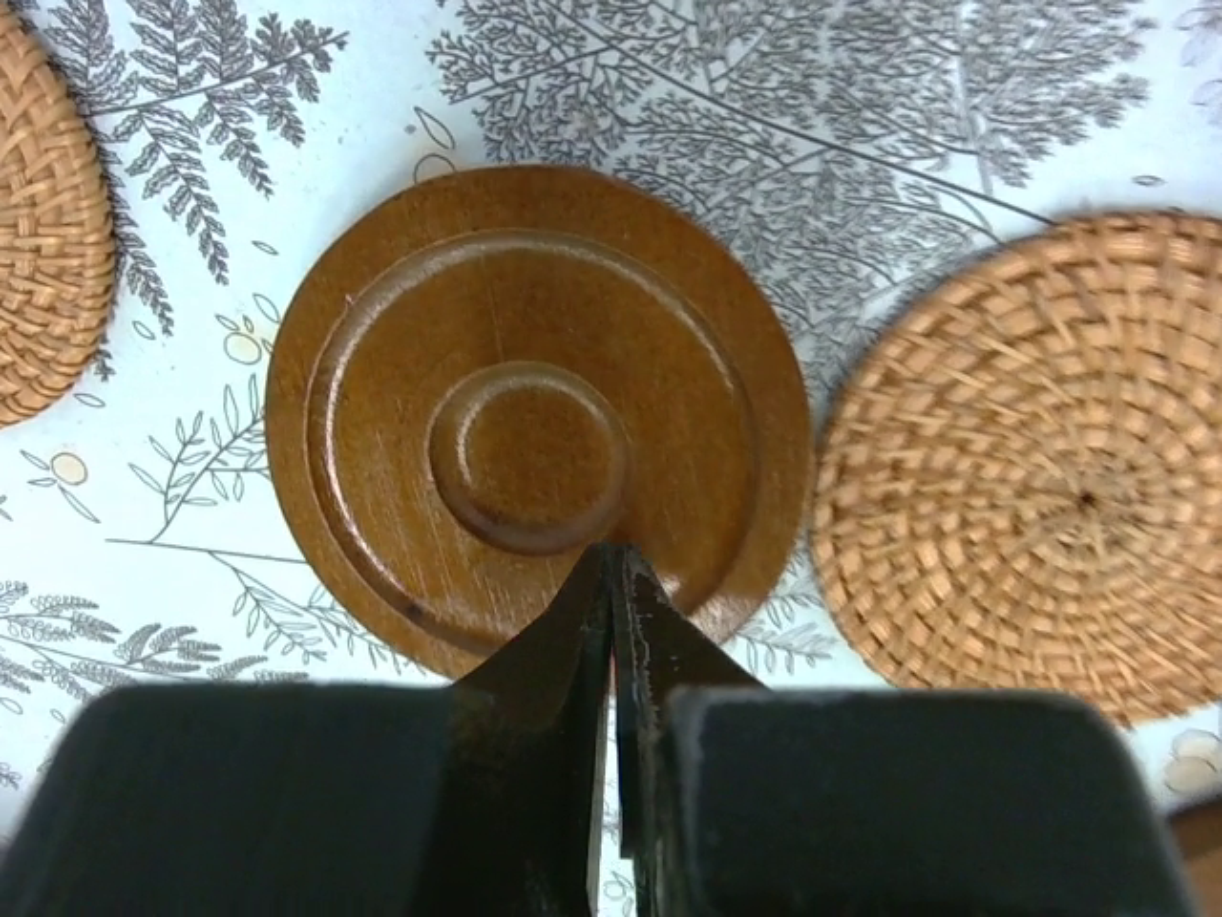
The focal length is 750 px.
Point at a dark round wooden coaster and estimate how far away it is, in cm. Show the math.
Location: (527, 371)
Endpoints: (270, 449), (798, 377)
Size in the image = √((798 − 270)² + (449 − 377)²) = 533 px
Physical size ≈ 10.6 cm
Distance = focal length × physical size ÷ size in the image = 750 × 10.6 ÷ 533 = 14.9 cm
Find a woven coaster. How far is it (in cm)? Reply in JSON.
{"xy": [1020, 495], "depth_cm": 14.4}
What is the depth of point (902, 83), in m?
0.13
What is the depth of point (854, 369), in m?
0.14
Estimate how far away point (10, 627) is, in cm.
18.8
